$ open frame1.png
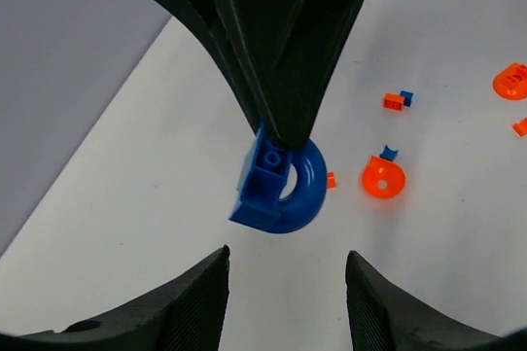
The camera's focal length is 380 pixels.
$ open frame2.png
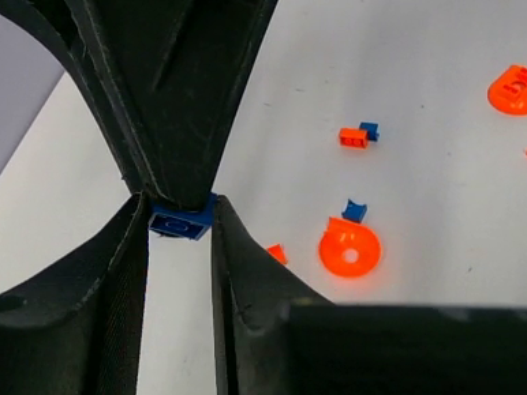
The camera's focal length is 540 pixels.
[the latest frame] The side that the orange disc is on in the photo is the right.
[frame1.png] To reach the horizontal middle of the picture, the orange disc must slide left.
